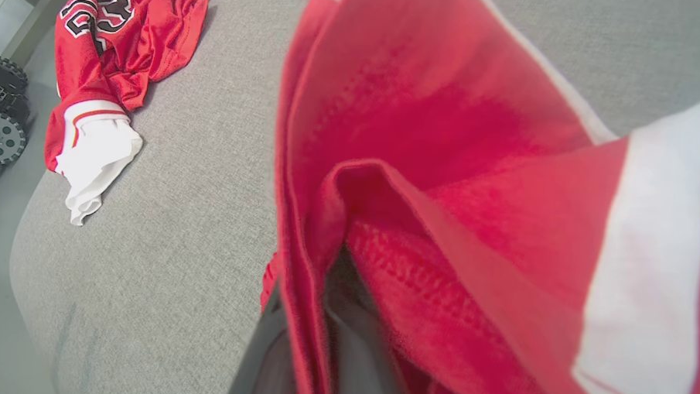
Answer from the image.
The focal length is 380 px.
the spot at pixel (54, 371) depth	26.5 centimeters
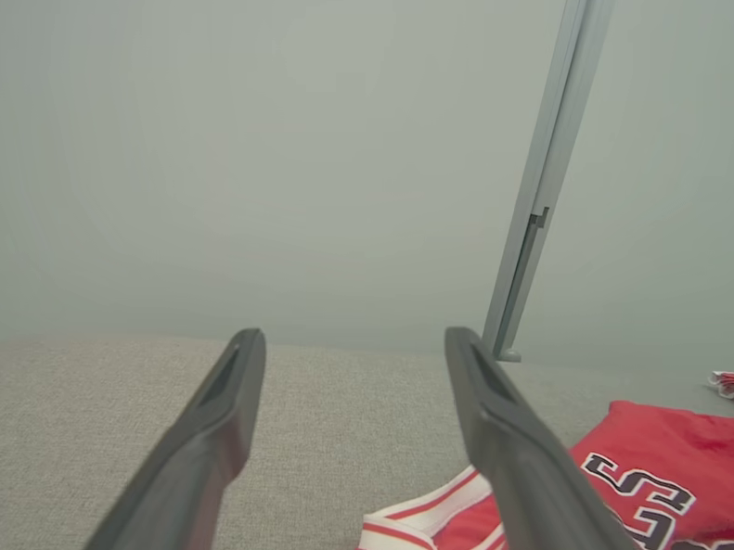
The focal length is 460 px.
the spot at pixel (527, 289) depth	79.9 centimeters
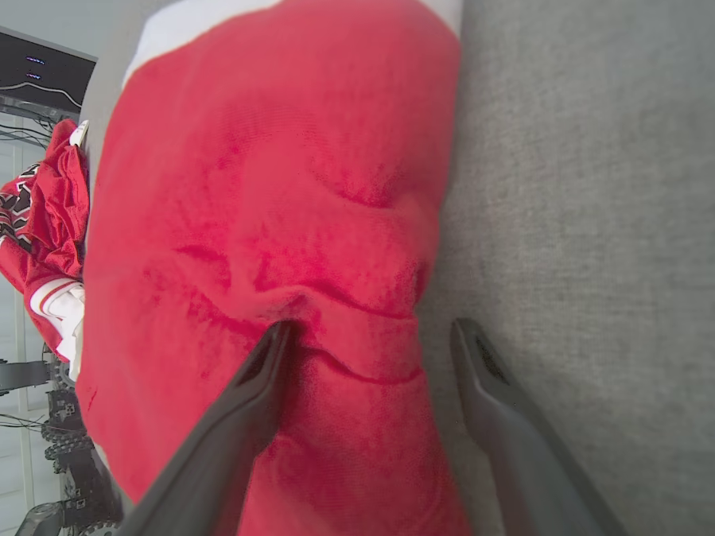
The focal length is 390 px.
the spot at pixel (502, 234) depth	7.5 centimeters
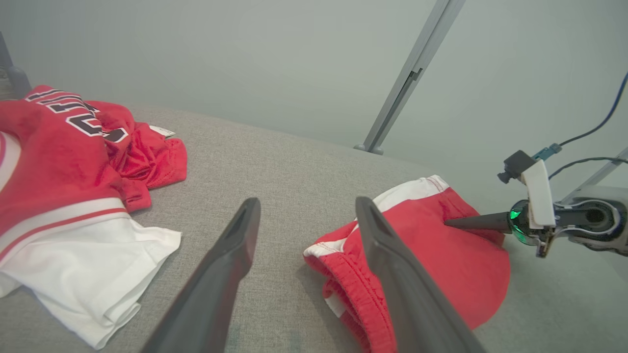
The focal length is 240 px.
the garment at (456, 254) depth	29.1 centimeters
